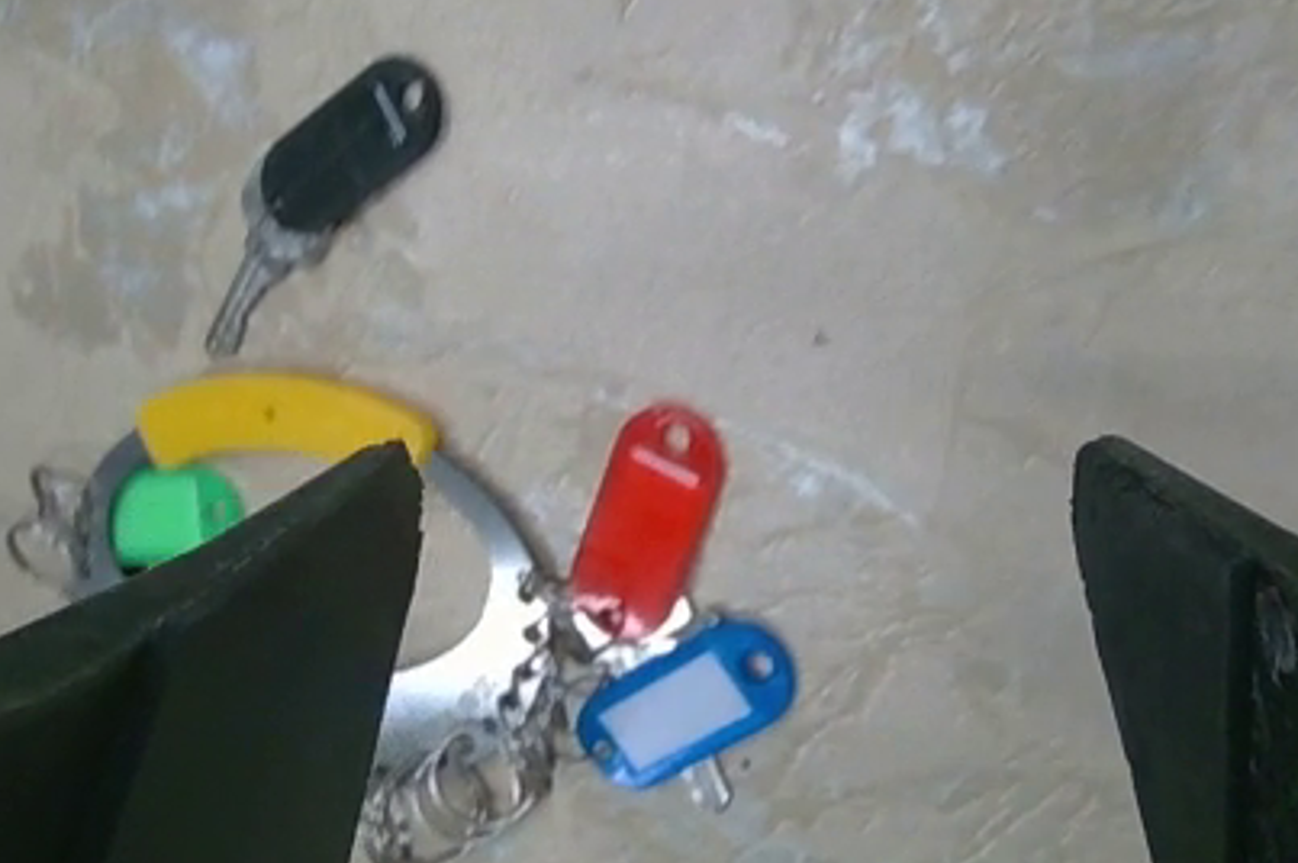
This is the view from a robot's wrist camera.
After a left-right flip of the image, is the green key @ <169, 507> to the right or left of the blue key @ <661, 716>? right
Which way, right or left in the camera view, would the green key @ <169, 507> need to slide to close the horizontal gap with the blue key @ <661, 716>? right
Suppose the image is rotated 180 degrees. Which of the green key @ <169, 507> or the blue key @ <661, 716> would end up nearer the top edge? the blue key
